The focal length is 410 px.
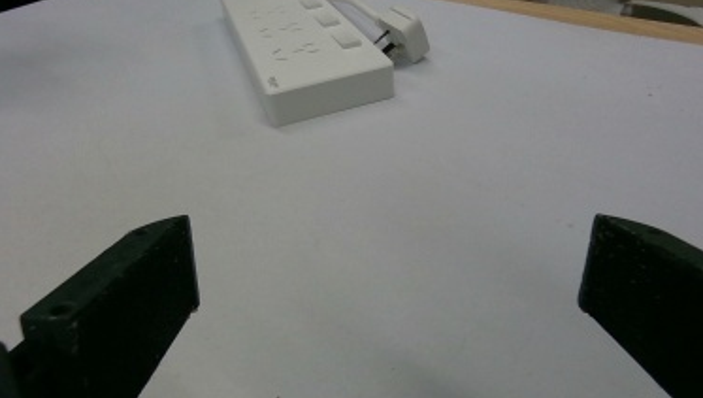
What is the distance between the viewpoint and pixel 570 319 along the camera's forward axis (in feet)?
0.51

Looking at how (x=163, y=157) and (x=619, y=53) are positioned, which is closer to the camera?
(x=163, y=157)

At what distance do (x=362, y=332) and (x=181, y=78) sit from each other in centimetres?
26.1

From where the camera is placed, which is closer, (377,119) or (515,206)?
(515,206)

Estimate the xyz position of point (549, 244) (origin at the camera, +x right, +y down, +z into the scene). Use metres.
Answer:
(0.088, 0.020, 0.183)

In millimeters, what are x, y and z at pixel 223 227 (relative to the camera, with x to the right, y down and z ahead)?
(-64, 14, 203)

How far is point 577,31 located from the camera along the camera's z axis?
1.107 ft

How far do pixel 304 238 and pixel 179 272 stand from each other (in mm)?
109

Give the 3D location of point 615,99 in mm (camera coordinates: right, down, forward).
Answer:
(169, -64, 262)

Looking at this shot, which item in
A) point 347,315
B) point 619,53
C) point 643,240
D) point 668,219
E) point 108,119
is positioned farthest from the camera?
point 619,53

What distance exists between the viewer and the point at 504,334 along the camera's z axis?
0.503ft

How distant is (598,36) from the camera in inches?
12.90

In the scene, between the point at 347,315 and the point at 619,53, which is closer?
the point at 347,315

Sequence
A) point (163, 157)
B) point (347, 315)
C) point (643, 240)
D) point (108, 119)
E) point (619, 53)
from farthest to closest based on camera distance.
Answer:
point (619, 53)
point (108, 119)
point (163, 157)
point (347, 315)
point (643, 240)

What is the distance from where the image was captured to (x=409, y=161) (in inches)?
9.05

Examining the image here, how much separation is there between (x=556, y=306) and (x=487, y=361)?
0.126 ft

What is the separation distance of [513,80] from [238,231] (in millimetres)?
214

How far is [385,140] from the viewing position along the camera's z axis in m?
0.25

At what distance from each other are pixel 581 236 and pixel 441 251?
0.209 ft

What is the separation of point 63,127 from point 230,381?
237 millimetres

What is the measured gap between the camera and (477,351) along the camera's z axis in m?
0.15

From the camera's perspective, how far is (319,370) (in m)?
0.15

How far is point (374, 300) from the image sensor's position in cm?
16.8
